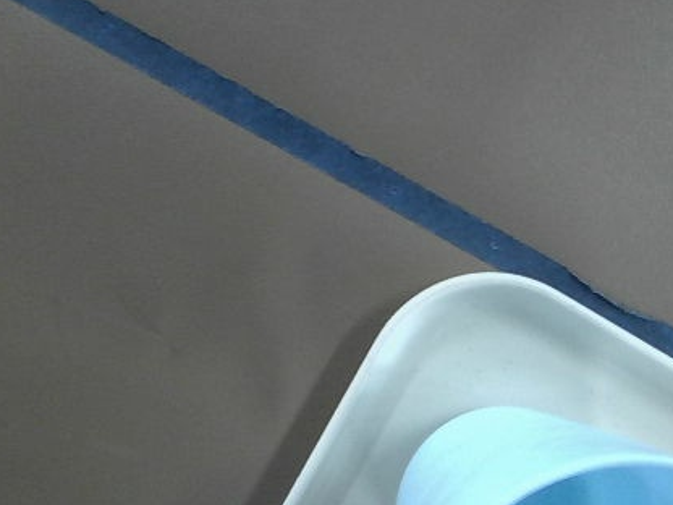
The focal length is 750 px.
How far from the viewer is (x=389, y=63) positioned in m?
0.206

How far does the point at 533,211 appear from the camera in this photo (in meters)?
0.209

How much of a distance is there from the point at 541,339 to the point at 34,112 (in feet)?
0.494

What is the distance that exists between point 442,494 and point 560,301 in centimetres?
5.8

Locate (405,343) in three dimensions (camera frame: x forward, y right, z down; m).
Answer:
(0.204, 0.018, 0.024)

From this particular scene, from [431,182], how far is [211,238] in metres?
0.062

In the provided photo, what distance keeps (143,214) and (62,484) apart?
0.075 meters

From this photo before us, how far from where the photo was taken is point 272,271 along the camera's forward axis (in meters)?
0.206

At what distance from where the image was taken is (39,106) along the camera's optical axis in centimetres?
20.2

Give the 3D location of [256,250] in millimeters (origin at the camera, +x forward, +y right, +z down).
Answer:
(206, -22, -1)

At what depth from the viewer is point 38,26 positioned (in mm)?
201

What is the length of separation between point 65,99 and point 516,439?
148mm

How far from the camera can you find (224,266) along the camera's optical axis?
20.6cm

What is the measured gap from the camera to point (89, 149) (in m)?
0.203

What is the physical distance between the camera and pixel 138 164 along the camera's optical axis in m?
0.204

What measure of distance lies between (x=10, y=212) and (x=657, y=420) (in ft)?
0.608

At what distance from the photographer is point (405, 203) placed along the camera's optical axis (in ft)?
0.681

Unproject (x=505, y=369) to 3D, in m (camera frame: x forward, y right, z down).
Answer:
(0.208, 0.046, 0.032)
